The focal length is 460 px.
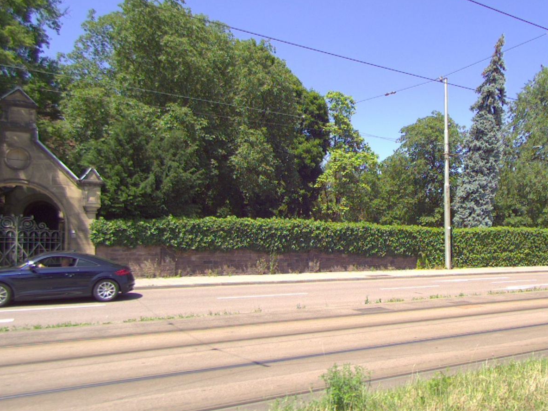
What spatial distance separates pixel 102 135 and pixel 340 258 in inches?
471

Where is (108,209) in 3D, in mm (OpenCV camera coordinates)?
(-6553, 206, 19171)

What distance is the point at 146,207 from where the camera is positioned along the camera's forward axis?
1976 cm

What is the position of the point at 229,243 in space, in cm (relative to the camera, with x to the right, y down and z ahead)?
(-190, 164, 2038)

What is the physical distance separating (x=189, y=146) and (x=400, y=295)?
1154 centimetres

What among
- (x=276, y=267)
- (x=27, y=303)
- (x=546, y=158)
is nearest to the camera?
(x=27, y=303)

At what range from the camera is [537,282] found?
56.6 ft

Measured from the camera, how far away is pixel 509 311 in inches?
378

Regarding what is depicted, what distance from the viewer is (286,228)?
21315 millimetres

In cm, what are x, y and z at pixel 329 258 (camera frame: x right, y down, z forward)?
(279, 253, 2260)

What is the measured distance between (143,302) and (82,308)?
1423mm

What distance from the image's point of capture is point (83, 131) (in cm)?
2009

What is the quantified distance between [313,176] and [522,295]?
29.3m

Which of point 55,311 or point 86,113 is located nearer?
point 55,311

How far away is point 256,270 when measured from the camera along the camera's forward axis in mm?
20935

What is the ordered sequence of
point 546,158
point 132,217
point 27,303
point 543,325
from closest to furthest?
1. point 543,325
2. point 27,303
3. point 132,217
4. point 546,158

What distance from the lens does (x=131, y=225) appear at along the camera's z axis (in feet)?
61.5

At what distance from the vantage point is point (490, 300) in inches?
466

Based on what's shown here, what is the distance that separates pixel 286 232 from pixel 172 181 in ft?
17.9

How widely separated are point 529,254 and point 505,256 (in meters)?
2.43

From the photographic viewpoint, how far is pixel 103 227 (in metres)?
18.3

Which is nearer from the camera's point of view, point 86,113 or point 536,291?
point 536,291

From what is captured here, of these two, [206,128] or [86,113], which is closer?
[86,113]
